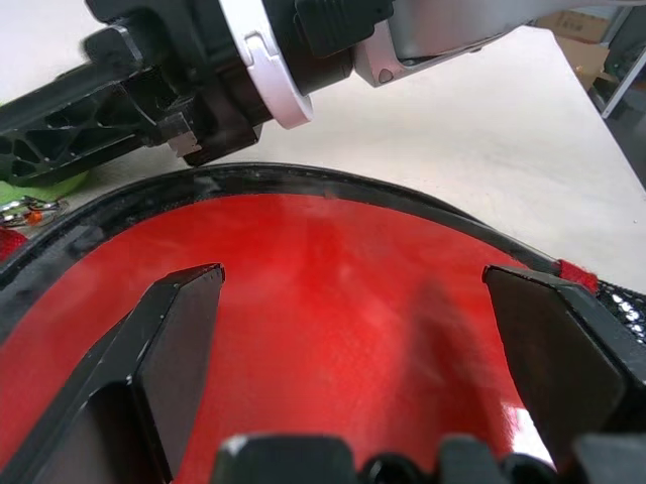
| estimated depth of the spot at pixel 173,56 | 0.114 metres. |
| the spot at pixel 389,440 depth | 0.093 metres. |
| the spot at pixel 143,206/the spot at pixel 370,377 farther from lens | The spot at pixel 143,206. |
